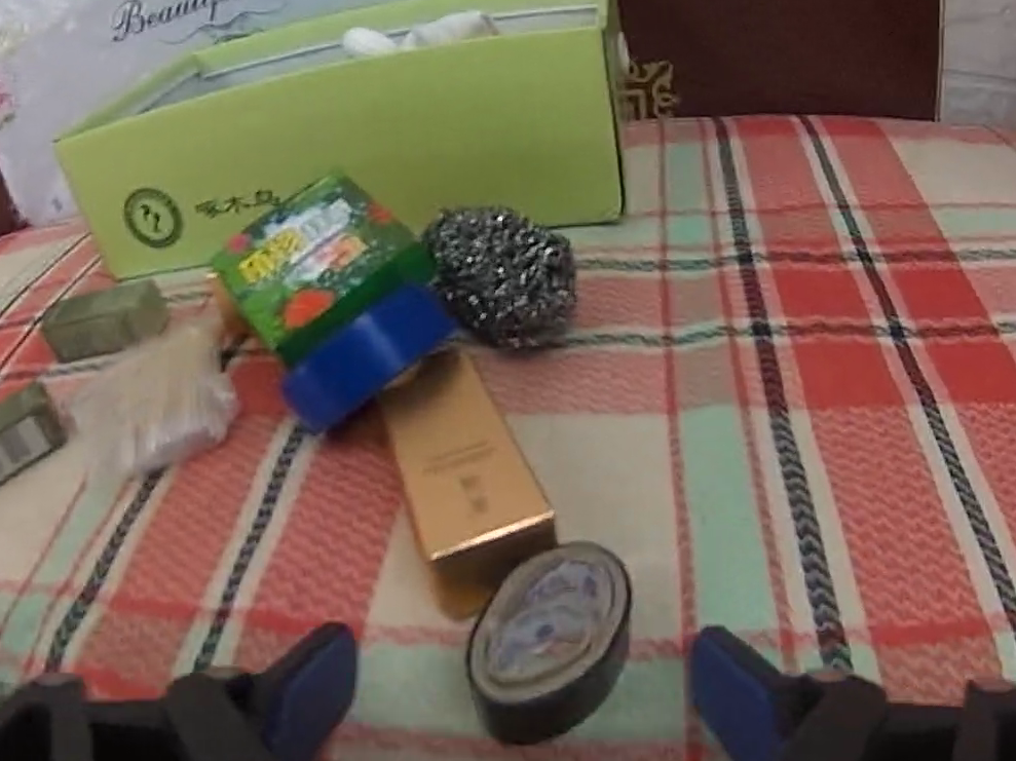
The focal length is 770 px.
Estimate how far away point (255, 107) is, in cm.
29.6
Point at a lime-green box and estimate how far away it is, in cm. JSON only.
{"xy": [510, 116], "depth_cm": 29.2}
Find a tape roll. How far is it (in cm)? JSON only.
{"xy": [355, 362], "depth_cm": 21.1}
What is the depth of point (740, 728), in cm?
10.8
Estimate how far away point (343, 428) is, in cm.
24.7
